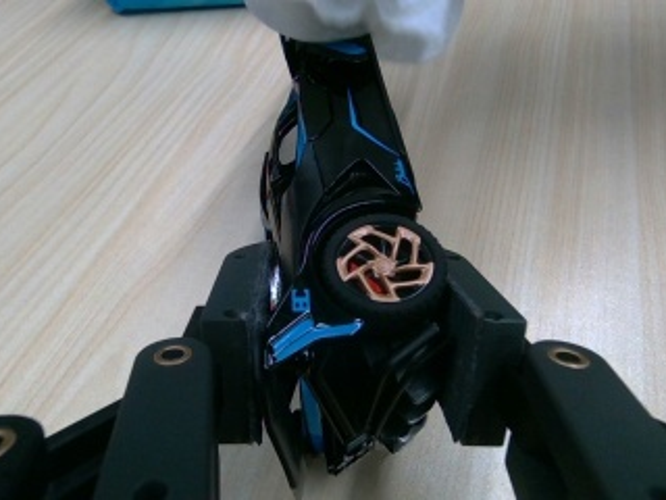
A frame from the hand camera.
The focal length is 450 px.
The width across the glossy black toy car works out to 3.4 cm.
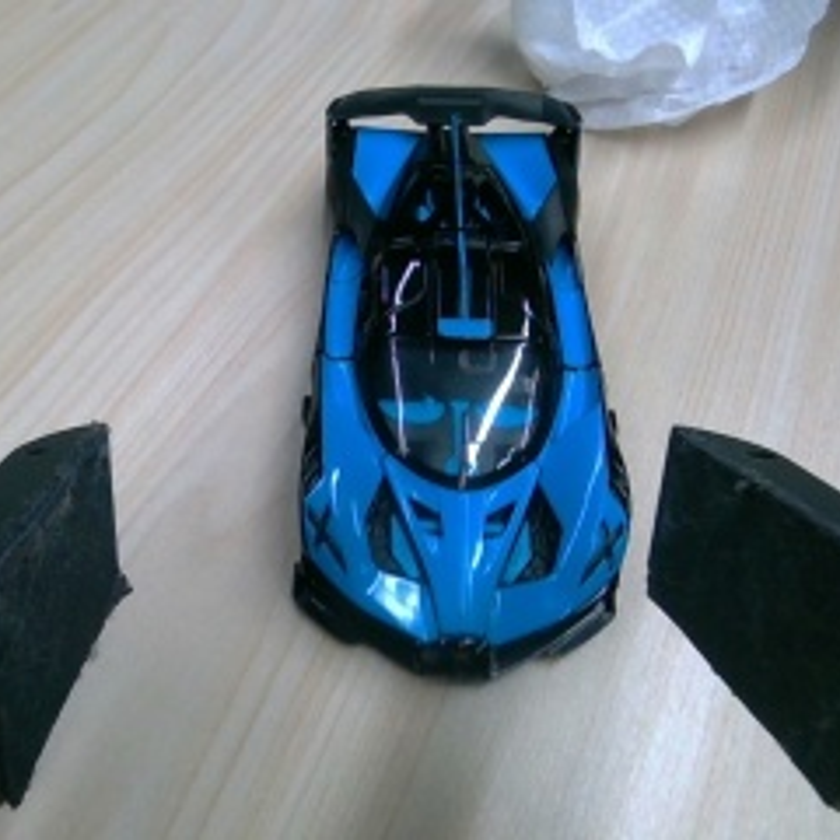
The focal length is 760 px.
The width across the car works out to 6.3 cm.
